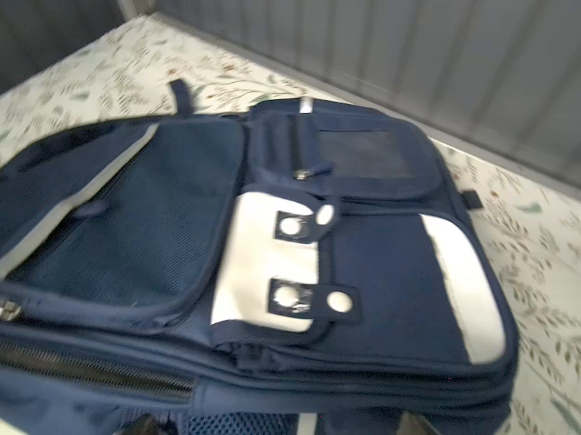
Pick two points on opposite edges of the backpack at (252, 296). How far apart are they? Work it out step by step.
Real size: about 44.3 cm
Opposite edges: (3, 166), (499, 425)
Size in pixels = sqrt((499 - 3)^2 + (425 - 166)^2) = 560 px
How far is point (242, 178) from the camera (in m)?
0.27
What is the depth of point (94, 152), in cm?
30.2
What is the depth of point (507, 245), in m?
0.34
